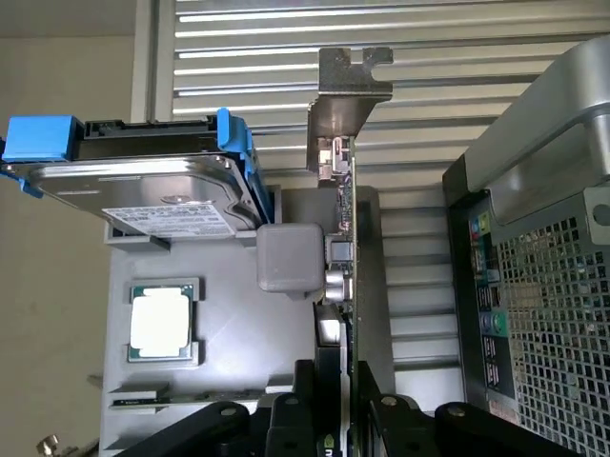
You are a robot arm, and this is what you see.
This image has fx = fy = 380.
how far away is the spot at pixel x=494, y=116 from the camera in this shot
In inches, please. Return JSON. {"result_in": 12.8}
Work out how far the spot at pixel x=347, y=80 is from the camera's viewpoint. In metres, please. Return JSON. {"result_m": 0.117}
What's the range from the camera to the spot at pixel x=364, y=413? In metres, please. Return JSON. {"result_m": 0.110}
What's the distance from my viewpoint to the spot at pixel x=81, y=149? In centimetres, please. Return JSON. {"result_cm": 15.6}
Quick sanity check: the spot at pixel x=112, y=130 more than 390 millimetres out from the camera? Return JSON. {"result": false}
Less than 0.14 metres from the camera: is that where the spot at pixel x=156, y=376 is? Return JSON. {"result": false}
